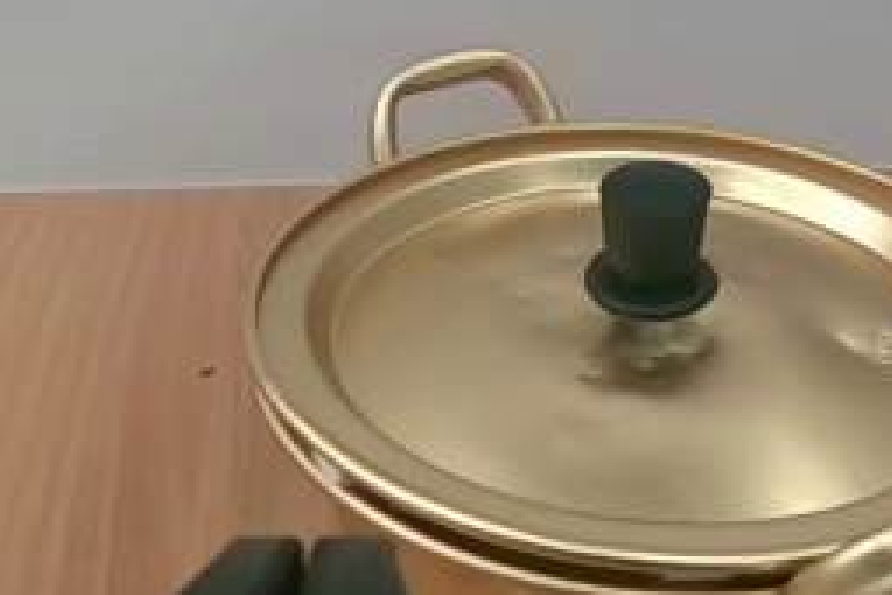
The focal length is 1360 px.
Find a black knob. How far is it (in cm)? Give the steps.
Position in the image: (645, 232)
Endpoints: (648, 162), (648, 316)
Size in pixels = 316 - 162 = 154 px
Actual size ≈ 3.2 cm
Depth = focal length · actual size / size in pixels = 1360 · 3.2 / 154 = 28.3 cm
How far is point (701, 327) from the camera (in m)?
0.28
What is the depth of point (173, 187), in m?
0.49
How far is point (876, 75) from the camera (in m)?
0.49
